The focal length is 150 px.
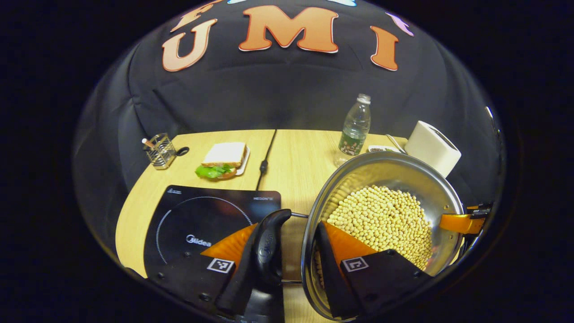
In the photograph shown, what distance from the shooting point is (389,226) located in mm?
150

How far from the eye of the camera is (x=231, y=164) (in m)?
0.324

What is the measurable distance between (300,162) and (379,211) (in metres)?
0.263

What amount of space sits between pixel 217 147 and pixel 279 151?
189mm

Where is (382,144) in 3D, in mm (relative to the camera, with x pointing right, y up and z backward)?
(402, 89, -494)

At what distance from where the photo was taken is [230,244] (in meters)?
0.093

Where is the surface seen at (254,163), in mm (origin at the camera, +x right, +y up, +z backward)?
(-90, -4, -381)

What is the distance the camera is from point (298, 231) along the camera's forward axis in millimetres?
229

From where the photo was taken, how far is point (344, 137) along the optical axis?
0.331 metres

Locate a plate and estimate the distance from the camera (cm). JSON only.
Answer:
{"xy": [243, 165], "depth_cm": 35.9}

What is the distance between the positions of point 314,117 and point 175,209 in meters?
0.541

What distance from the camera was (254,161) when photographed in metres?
0.390

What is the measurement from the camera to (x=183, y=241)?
0.491ft

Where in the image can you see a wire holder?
[159, 150]

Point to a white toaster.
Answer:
(432, 148)

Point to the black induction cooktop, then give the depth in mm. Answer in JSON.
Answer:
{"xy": [202, 224], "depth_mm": 183}

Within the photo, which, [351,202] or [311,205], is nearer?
[351,202]

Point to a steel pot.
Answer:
(432, 193)

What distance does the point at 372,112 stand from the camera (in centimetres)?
47.0

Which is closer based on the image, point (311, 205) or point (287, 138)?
point (311, 205)

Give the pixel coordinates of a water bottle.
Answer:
(355,128)

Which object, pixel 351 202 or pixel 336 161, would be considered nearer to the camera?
pixel 351 202

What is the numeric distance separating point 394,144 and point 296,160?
0.468 m
